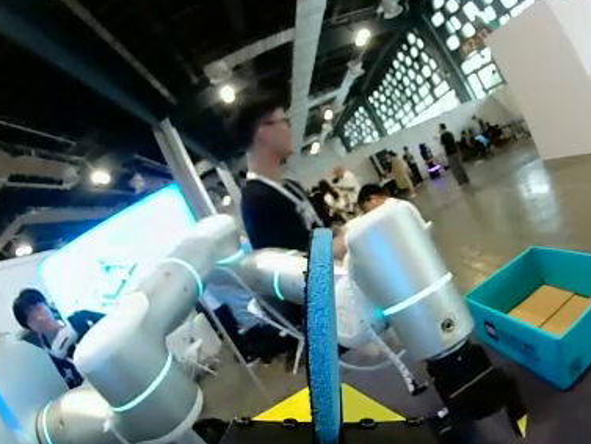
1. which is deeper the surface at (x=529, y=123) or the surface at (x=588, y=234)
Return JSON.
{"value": "surface at (x=529, y=123)"}
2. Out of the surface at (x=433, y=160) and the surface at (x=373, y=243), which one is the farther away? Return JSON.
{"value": "surface at (x=433, y=160)"}
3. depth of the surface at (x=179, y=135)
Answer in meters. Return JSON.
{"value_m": 6.38}
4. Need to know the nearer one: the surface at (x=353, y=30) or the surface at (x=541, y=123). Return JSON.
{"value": "surface at (x=541, y=123)"}
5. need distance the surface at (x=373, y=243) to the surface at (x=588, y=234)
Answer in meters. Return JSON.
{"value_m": 3.00}
